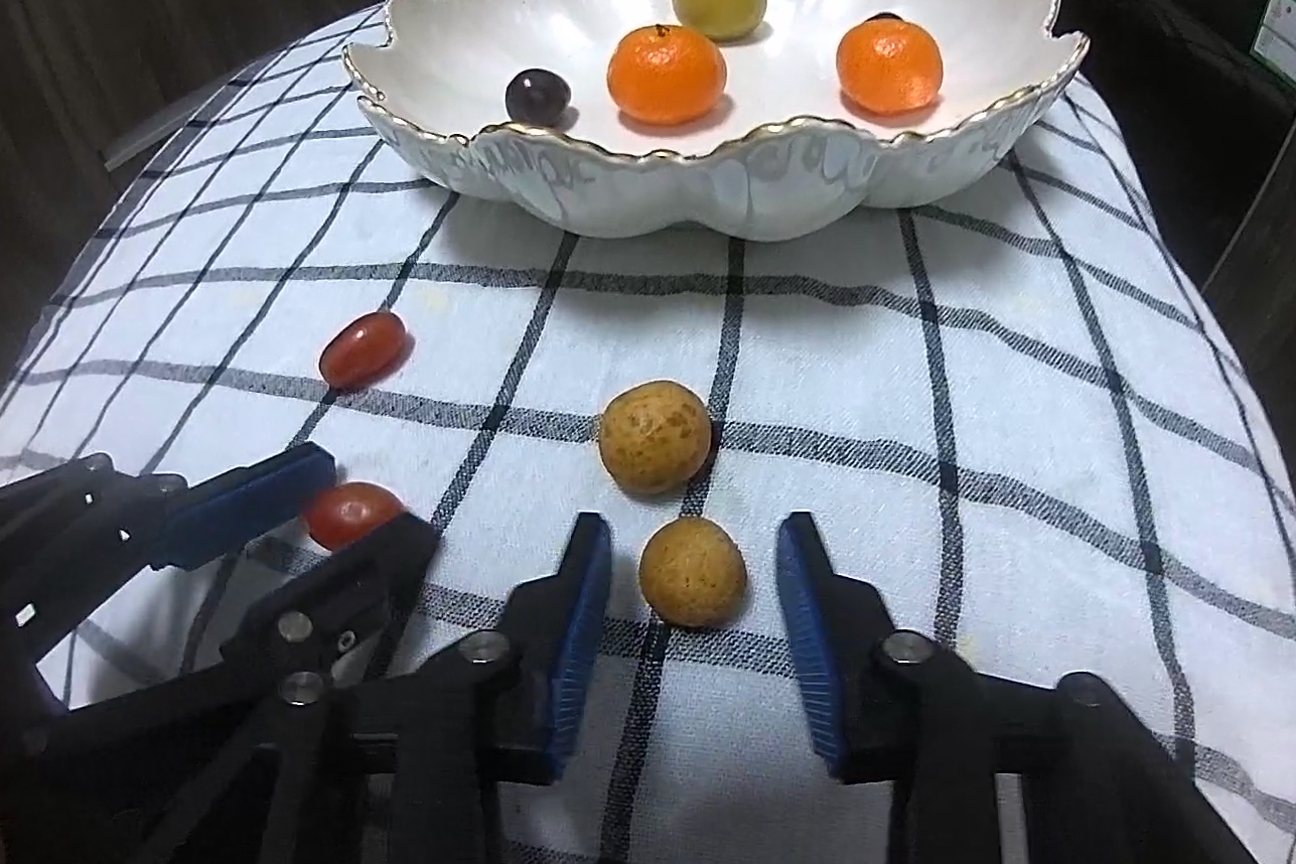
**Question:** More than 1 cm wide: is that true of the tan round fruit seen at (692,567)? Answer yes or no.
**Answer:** yes

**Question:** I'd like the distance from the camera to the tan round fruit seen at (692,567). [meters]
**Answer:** 0.119 m

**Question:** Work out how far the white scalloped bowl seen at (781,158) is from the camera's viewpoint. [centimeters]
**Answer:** 13.0 cm

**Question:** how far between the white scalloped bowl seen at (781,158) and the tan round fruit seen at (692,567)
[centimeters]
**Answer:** 8.9 cm

